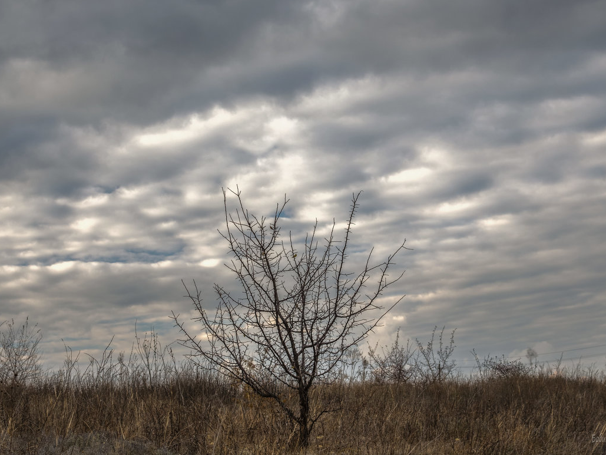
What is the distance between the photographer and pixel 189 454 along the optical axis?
20.4 feet

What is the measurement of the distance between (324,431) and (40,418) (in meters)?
4.30

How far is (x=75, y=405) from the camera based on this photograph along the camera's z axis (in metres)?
7.53

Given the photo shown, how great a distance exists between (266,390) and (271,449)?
132 centimetres

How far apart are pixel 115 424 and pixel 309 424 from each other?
2978mm

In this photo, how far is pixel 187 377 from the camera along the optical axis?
37.8 ft

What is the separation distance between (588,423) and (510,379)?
5.44m

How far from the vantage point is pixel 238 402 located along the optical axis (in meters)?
7.96

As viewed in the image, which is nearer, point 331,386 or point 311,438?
point 311,438

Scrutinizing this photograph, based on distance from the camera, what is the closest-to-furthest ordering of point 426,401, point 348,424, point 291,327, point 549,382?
point 291,327 < point 348,424 < point 426,401 < point 549,382

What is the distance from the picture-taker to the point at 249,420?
7.02 meters

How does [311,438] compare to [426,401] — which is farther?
[426,401]

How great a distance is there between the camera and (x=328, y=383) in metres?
6.87

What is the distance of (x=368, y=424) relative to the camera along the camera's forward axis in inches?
323

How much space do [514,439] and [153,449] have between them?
17.2ft

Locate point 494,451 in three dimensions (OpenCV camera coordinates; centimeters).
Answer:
(255, 299, 678)

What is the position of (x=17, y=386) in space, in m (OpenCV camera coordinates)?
(-5.20, 2.91, 8.94)

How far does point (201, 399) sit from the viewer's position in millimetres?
9750

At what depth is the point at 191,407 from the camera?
803 cm

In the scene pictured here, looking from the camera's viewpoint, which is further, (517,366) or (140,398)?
(517,366)

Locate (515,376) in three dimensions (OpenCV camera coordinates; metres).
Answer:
(7.01, 4.95, 16.88)

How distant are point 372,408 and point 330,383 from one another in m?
2.67

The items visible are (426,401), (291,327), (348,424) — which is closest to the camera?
(291,327)
